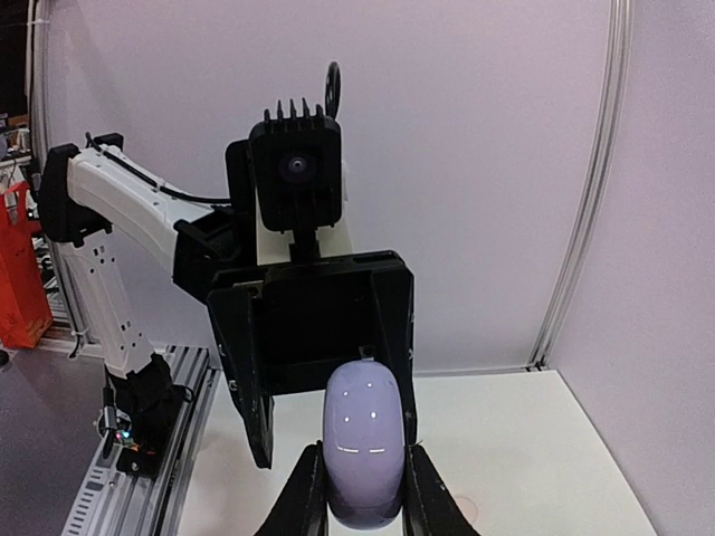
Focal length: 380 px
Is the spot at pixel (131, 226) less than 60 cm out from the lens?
yes
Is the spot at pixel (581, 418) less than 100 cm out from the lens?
yes
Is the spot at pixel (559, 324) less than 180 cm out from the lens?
yes
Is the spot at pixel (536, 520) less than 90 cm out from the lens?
yes
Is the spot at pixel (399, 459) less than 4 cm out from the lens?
no
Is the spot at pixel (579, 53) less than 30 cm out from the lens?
no
